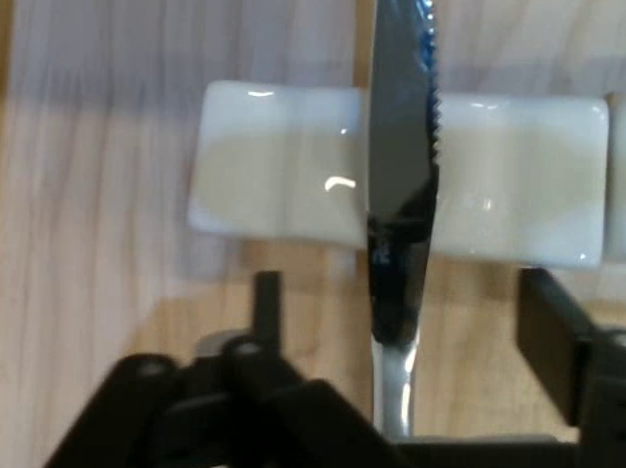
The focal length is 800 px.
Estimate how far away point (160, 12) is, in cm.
24.1
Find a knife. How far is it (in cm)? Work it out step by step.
Location: (403, 84)
Edge pixels: (369, 150), (434, 150)
Apparent size = 434 − 369 = 65 px
Real size ≈ 1.6 cm
Distance = focal length × real size / apparent size = 800 × 1.6 / 65 = 19.7 cm
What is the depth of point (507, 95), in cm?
20.9
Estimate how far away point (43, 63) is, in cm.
24.9
